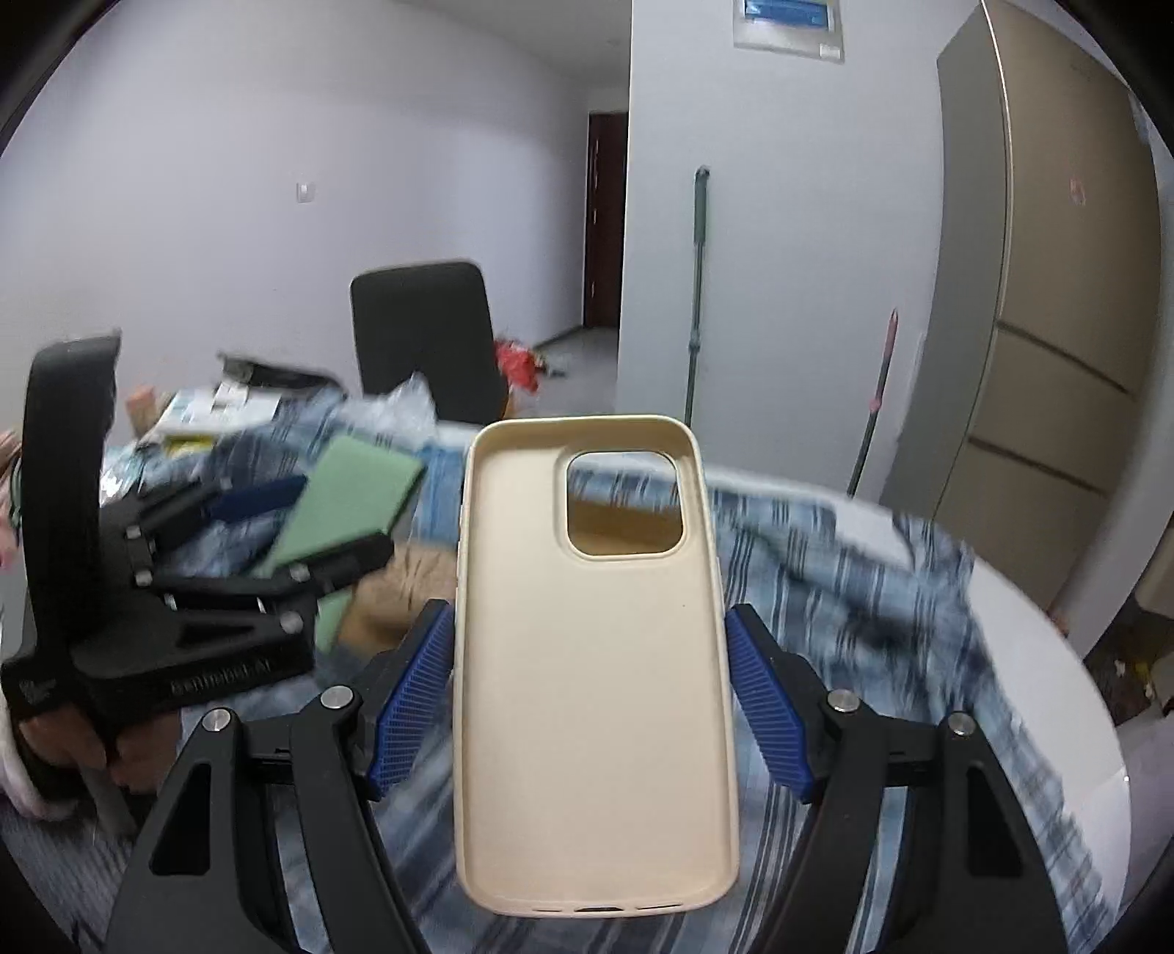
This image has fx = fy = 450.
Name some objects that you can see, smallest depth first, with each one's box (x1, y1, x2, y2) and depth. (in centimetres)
- blue plaid cloth: [135, 397, 1112, 954], 22.2 cm
- clear plastic bag: [339, 374, 437, 451], 48.0 cm
- black chair: [351, 261, 508, 425], 100.1 cm
- red plastic bag: [495, 340, 539, 393], 244.2 cm
- brown door: [583, 112, 628, 328], 310.3 cm

